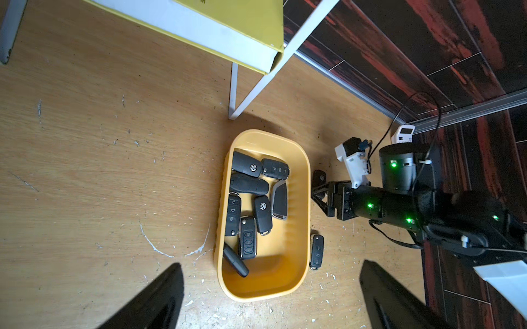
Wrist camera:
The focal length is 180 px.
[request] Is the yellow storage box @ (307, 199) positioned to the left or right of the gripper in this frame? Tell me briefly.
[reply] Hmm, right.
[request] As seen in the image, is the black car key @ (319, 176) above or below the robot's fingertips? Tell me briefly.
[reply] The black car key @ (319, 176) appears above the robot's fingertips in the image.
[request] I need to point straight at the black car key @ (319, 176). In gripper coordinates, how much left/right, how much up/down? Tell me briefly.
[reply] It's 4.9 inches right and 5.5 inches down.
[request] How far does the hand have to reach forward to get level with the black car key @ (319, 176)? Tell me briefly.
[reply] Roughly 13.2 inches ahead of the tips.
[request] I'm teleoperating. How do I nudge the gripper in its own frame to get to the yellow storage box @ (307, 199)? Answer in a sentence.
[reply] Move the gripper 2.8 inches right, 5.0 inches down and 9.0 inches forward.
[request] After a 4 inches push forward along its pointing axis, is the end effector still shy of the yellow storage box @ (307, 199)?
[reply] yes
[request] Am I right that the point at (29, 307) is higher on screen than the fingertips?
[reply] No.
